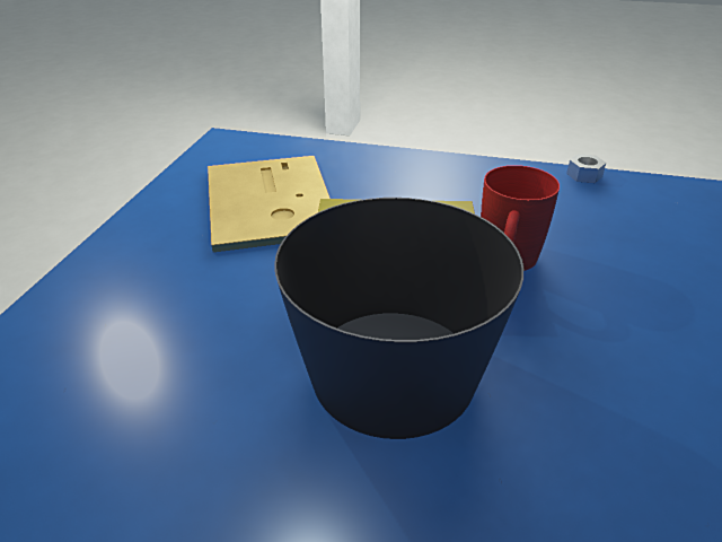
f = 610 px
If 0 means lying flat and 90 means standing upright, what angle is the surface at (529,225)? Around 87 deg
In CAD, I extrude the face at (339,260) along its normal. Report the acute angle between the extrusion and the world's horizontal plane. Around 10 deg
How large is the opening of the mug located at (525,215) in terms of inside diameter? Around 0.068 metres
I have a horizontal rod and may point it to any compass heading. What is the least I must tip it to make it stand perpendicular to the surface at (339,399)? Around 11 deg
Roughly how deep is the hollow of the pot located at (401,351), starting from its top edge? Around 0.107 metres
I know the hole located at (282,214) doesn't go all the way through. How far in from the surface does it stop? Around 0.004 metres
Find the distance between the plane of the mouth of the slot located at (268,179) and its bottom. Around 0.004 metres
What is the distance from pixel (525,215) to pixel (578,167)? Around 0.238 metres
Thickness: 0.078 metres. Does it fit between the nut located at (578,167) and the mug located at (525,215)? Yep
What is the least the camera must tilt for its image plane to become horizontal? Around 54 deg
